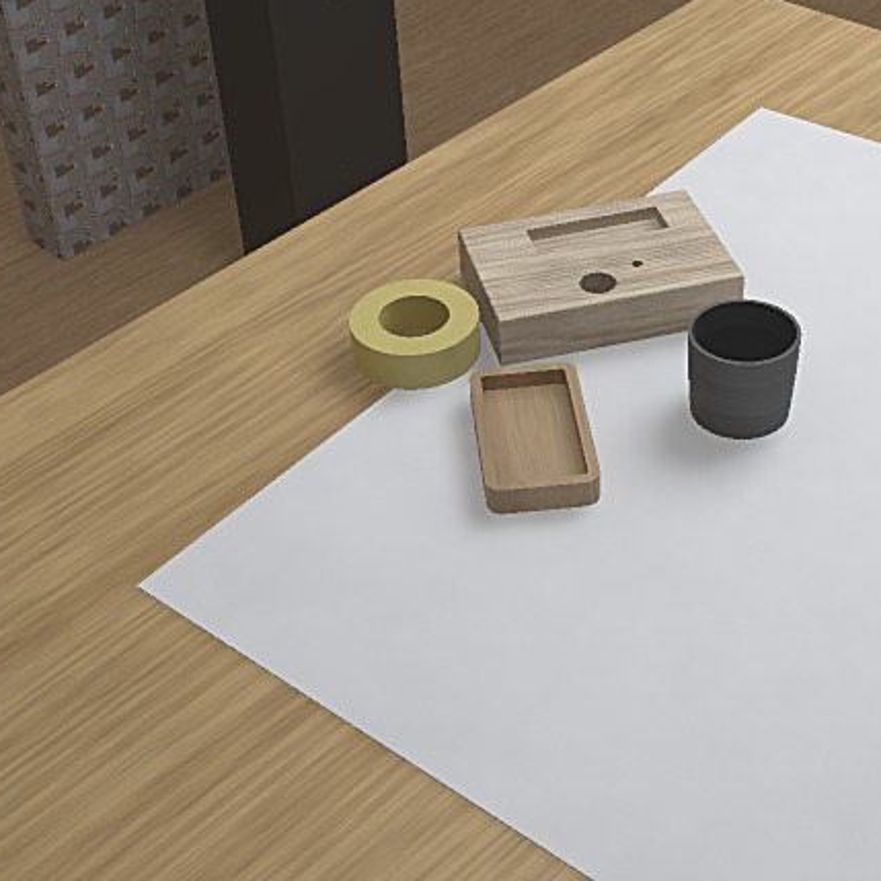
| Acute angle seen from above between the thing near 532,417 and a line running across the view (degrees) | 86° |
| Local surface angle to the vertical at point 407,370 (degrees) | 0° |
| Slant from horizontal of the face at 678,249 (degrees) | 0° |
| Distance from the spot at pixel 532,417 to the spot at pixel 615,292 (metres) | 0.074m |
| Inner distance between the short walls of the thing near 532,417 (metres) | 0.069m |
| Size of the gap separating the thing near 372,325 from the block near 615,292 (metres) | 0.004m |
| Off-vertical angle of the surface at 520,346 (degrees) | 0° |
